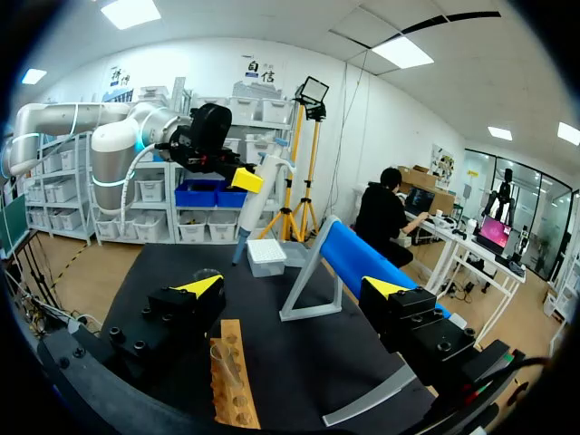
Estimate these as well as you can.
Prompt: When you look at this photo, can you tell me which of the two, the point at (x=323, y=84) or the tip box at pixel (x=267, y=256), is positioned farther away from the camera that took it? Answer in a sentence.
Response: Of the point at (x=323, y=84) and the tip box at pixel (x=267, y=256), the one sitting further away is the point at (x=323, y=84).

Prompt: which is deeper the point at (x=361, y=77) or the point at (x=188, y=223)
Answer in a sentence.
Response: Looking at the point at (x=361, y=77) and the point at (x=188, y=223), the one further back is the point at (x=361, y=77).

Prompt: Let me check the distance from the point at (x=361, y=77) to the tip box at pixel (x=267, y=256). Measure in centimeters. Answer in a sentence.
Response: The direct distance between the point at (x=361, y=77) and the tip box at pixel (x=267, y=256) works out to 294 cm.

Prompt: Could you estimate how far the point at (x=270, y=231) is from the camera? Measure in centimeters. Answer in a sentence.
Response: The camera is separated from the point at (x=270, y=231) by 227 cm.

